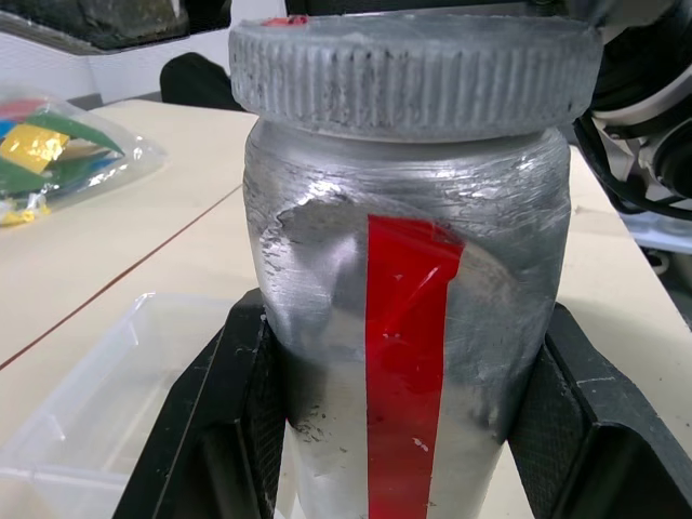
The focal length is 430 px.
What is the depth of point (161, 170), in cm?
47.2
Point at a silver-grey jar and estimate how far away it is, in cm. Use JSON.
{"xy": [410, 270], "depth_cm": 5.7}
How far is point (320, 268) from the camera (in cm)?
6.0
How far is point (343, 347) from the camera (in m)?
0.063
